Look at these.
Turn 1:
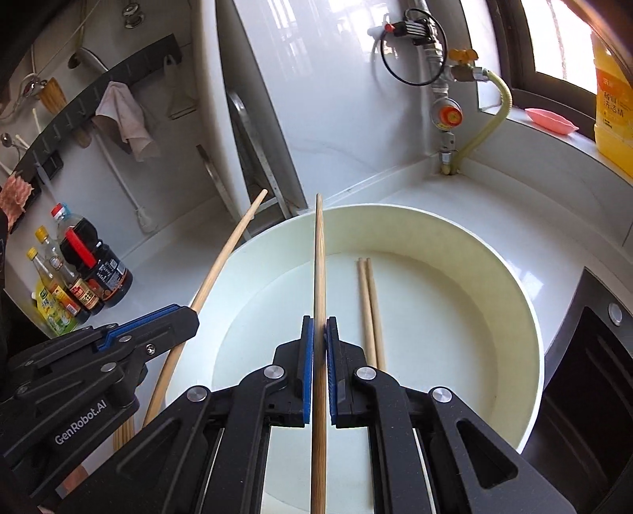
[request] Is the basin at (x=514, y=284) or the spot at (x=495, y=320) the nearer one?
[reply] The basin at (x=514, y=284).
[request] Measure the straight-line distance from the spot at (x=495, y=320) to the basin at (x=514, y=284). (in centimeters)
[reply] 4.1 centimetres.
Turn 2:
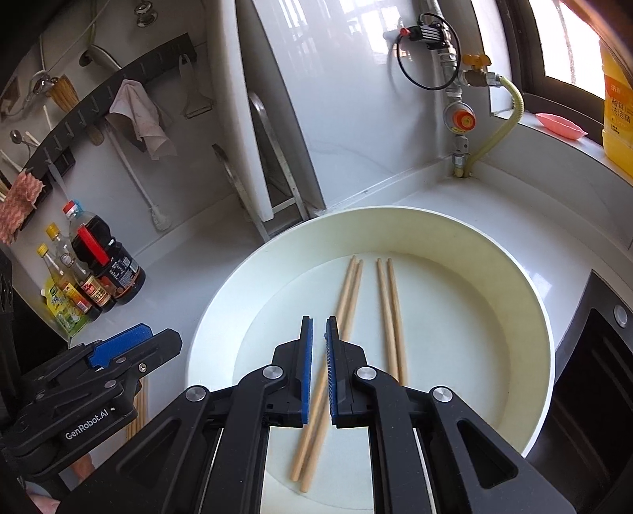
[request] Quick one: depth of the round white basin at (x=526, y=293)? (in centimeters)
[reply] 13.8 centimetres.
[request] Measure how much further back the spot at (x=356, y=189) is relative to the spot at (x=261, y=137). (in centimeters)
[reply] 5.3 centimetres.
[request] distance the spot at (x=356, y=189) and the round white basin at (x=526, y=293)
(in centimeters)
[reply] 27.6 centimetres.
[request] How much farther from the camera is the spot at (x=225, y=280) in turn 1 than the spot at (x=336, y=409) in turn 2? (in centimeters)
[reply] 17.4 centimetres.
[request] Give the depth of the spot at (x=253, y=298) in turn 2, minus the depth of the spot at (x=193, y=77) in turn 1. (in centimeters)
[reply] -5.0 centimetres.
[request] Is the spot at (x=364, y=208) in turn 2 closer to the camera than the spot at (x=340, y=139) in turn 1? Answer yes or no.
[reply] Yes.
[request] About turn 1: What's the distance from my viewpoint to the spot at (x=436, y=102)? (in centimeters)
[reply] 28.1 centimetres.
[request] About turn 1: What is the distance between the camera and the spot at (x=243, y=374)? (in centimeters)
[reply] 20.8 centimetres.
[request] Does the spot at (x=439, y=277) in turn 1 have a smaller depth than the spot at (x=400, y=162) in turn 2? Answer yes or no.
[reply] Yes.
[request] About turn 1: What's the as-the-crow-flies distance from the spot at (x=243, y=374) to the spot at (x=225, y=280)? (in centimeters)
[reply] 9.7 centimetres.
